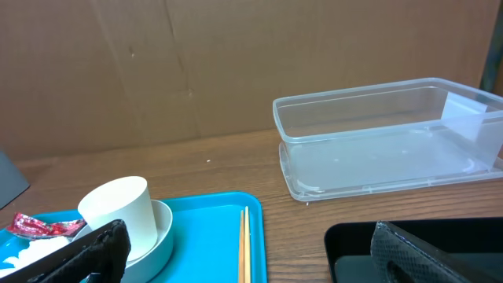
If the camera rolled a half turn around its lens axis, which side of the image would the red wrapper seen at (x=28, y=228) be on, right or left?
[1] right
[2] left
Answer: 1
Which way should the small white bowl seen at (x=144, y=267) be pushed to move it toward the middle of the photo, right or left?
[1] right
[2] left
Answer: 1
The small white bowl seen at (x=144, y=267) sits toward which compass direction, east or west, if this photo was taken with the camera level and looking north?
[1] west
[2] east
Answer: 1
If the frame were rotated by two half-turns, where would the red wrapper seen at (x=28, y=228) sit relative to the small white cup seen at (x=122, y=193), left or right?
[1] right
[2] left
Answer: 2
